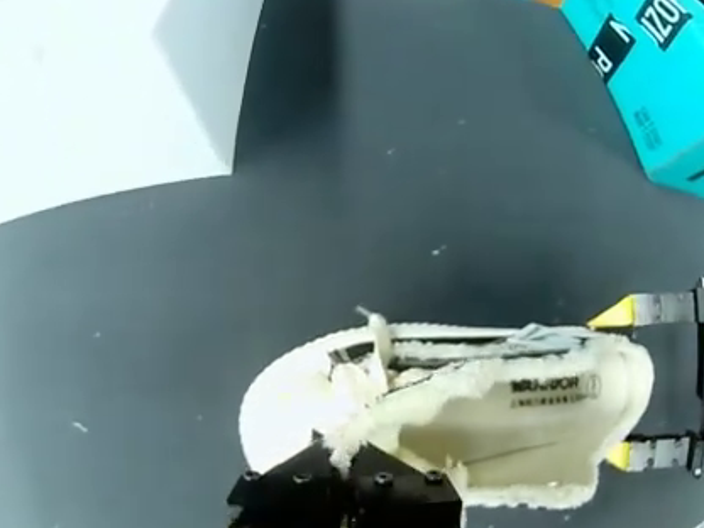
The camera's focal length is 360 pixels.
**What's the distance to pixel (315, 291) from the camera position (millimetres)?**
Roughly 227 millimetres.

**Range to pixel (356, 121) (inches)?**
It's about 10.3 inches away.

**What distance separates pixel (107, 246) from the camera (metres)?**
Roughly 0.228 metres.

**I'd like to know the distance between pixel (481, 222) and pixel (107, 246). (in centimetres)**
I get 27.9 centimetres.

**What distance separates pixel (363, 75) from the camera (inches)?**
That's 10.8 inches.

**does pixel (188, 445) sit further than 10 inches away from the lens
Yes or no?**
no

